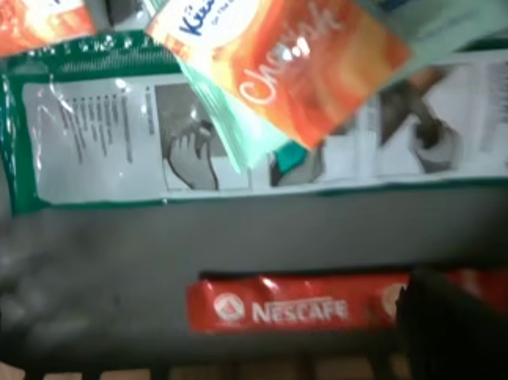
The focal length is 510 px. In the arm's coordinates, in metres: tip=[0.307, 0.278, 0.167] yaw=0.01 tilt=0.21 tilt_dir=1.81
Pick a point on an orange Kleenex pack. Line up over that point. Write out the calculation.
Orange Kleenex pack: pixel (258, 22)
Where the gripper would land: (207, 118)
Offset right in the image ≈ 0.017 m
Offset up in the image ≈ 0.045 m
Image right, in the arm's axes = (cos(yaw), sin(yaw)) = (cos(0.01), sin(0.01)) = (1.000, 0.010)
Image up, in the arm's axes = (-sin(yaw), cos(yaw)) = (-0.010, 1.000)
Move = offset right · image right + offset up · image up = 0.017 · (1.000, 0.010) + 0.045 · (-0.010, 1.000) = (0.017, 0.045) m
Goal = tip + move = (0.307, 0.278) + (0.017, 0.045) = (0.324, 0.323) m
Distance to move = √(0.017² + 0.045²) = 0.048 m
Lined up already (within 0.02 m)? 0.048 ≥ 0.02, so no
